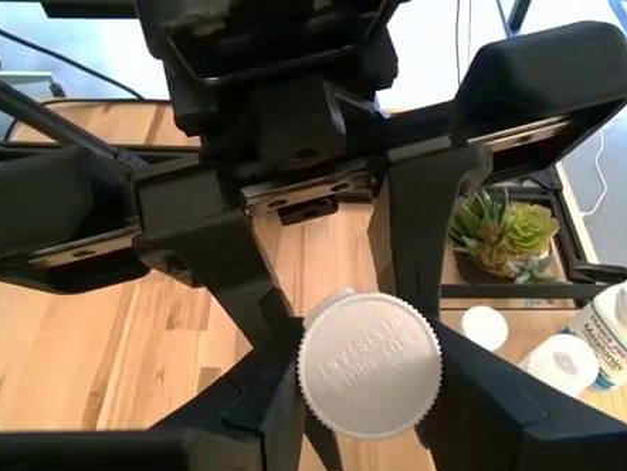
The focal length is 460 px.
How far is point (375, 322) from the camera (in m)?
0.09
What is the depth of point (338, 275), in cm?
52.6
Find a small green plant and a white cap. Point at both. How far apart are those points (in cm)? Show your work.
Small green plant: pixel (502, 229), depth ≈ 45.4 cm
White cap: pixel (370, 353), depth ≈ 8.6 cm
Difference across the image ≈ 17.7 cm
Depth difference = 45.4 - 8.6 = 36.8 cm
Distance = √(difference across the image² + depth difference²) = √(17.7² + 36.8²) = 40.8 cm
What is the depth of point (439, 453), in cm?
8.6
